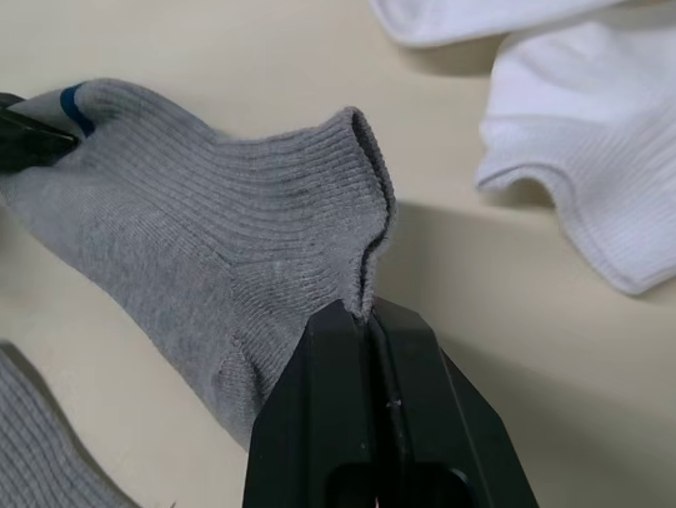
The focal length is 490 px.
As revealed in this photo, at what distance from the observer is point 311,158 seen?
126 millimetres

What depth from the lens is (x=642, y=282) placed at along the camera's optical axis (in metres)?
0.127

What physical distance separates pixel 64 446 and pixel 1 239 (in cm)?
13.7

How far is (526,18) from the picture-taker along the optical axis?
16.4cm

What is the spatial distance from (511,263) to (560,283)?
0.046ft

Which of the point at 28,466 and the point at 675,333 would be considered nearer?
the point at 675,333

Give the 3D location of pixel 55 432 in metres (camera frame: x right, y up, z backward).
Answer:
(-0.099, -0.062, -0.164)

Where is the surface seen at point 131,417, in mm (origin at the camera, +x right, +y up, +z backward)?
(-71, -56, -164)

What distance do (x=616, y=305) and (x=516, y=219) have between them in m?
0.037

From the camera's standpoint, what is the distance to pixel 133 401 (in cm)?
16.7

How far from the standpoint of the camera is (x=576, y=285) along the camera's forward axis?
0.134 m

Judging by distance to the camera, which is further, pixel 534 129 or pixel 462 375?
pixel 534 129

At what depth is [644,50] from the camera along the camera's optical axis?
0.506 feet

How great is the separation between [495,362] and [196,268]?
0.094 m

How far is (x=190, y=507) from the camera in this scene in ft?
0.463

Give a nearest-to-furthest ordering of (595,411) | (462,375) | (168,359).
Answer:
(462,375) < (595,411) < (168,359)

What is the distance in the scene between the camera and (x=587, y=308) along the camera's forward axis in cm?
13.1

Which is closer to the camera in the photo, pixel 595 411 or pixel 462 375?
pixel 462 375

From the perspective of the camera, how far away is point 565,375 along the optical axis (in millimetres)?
125

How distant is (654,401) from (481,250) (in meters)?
0.057

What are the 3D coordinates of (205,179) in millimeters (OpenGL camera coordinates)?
(-47, 26, -173)

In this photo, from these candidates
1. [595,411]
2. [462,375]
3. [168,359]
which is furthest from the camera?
[168,359]

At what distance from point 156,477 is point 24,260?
141mm
